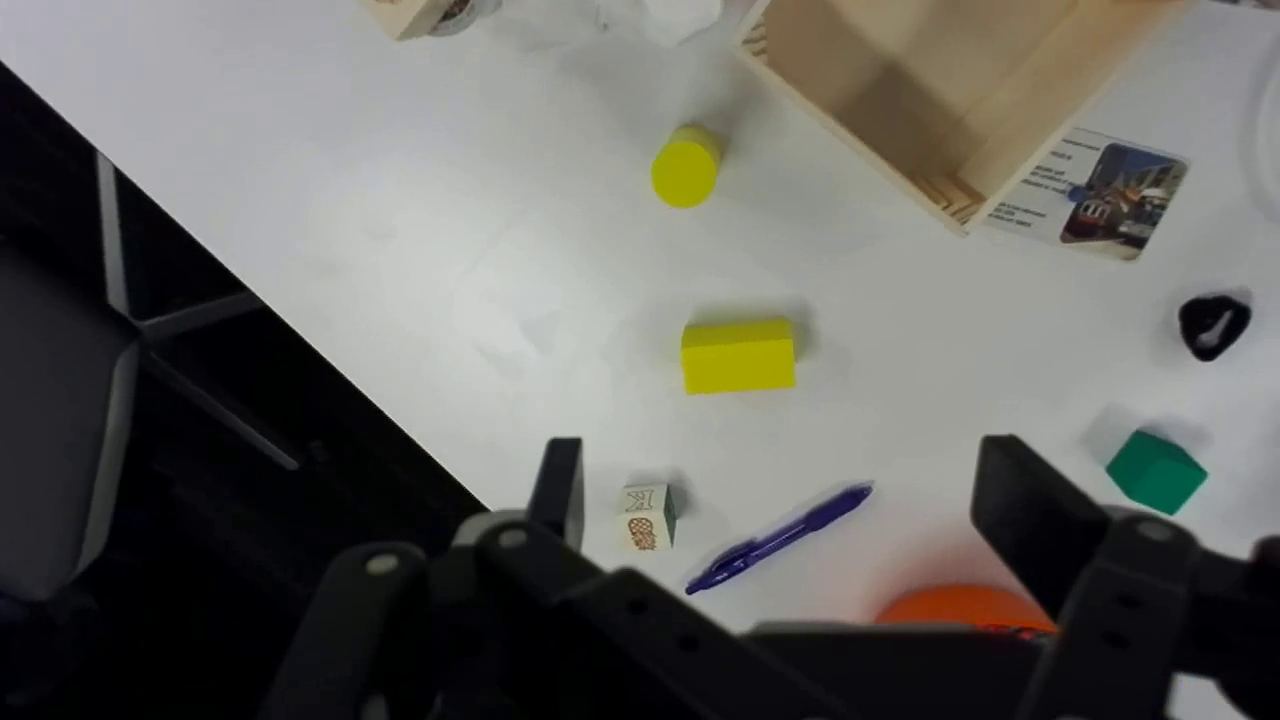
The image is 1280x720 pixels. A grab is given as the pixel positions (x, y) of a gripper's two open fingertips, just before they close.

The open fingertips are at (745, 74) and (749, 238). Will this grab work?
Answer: No

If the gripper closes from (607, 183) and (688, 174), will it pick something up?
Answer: No

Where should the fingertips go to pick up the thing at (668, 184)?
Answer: [[640, 142], [737, 182]]

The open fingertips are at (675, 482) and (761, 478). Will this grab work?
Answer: No

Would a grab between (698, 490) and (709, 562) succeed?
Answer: No

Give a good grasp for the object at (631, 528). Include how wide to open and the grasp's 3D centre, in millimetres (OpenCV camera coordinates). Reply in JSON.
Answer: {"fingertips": [[607, 510], [690, 501]], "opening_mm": 53, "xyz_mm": [3, 89, 458]}

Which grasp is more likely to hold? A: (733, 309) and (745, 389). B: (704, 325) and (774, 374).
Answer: A

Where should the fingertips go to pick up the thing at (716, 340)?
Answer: [[665, 367], [814, 342]]

